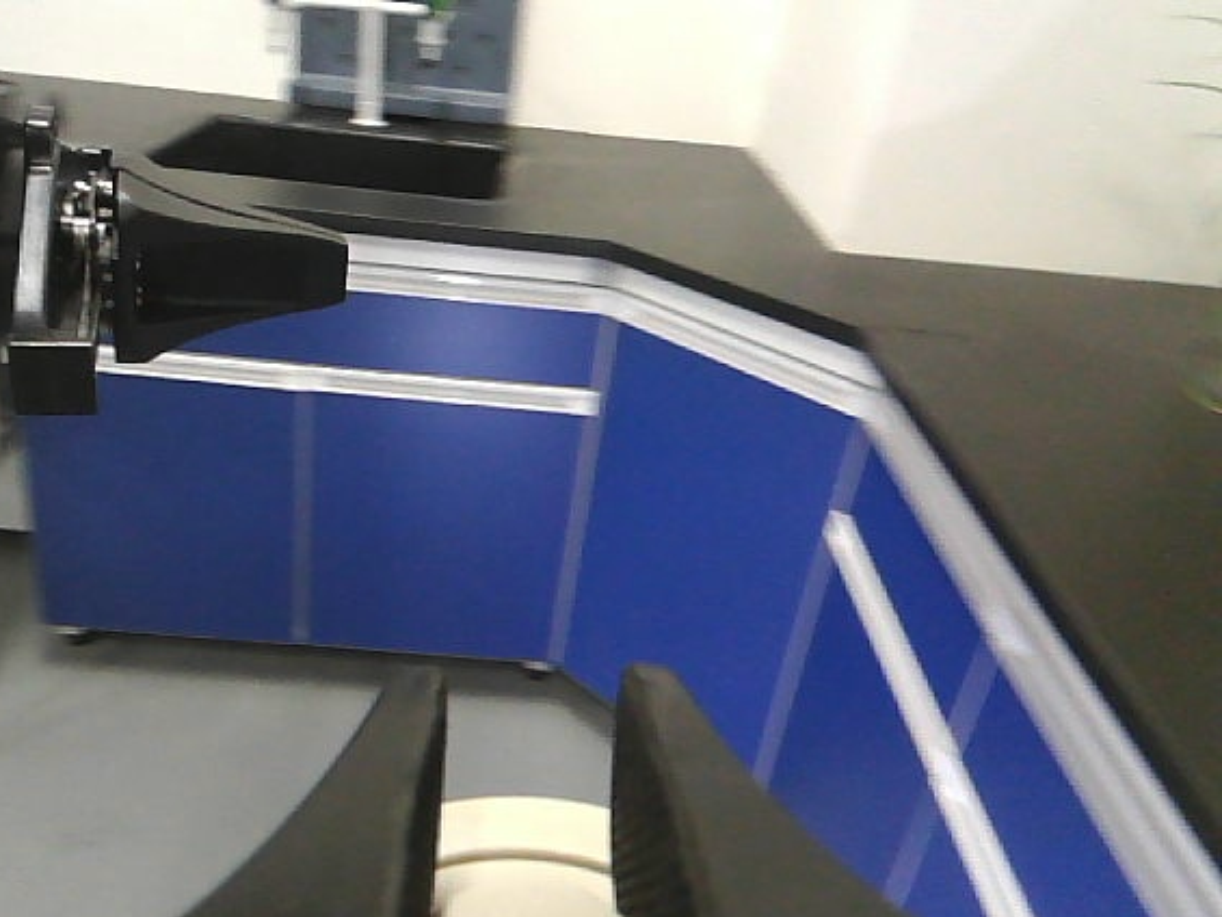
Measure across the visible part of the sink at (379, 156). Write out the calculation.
Actual size ≈ 50.4 cm
Edges: (177, 137), (503, 168)
Apparent size = √((503 - 177)² + (168 - 137)²) = 327 px
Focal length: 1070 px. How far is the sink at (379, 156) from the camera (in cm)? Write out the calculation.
Depth = focal length · actual size / apparent size = 1070 · 50.4 / 327 = 164.9 cm
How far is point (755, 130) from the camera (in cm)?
198.7
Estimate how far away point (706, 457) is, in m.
1.329
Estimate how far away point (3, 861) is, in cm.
132.5
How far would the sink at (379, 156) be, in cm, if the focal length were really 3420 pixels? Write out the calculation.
Depth = focal length · actual size / apparent size = 3420 · 50.4 / 327 = 527.1 cm
